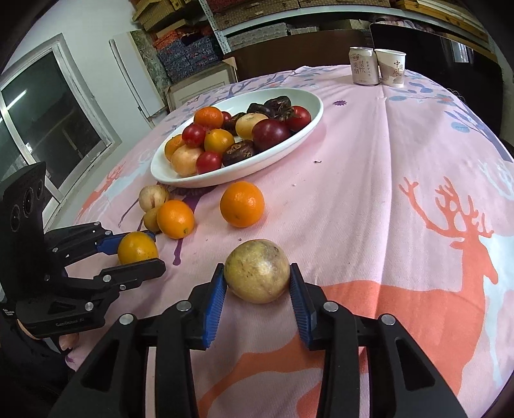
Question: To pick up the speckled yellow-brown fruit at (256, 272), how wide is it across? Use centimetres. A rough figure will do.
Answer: About 4 centimetres.

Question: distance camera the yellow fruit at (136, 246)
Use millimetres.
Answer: About 135 millimetres.

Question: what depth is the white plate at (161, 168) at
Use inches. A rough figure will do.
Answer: About 10 inches.

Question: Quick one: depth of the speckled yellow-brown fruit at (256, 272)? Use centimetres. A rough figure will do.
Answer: About 10 centimetres.

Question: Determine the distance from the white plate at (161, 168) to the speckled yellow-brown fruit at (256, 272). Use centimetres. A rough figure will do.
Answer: About 22 centimetres.

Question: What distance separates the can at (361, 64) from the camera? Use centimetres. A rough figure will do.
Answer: About 28 centimetres.

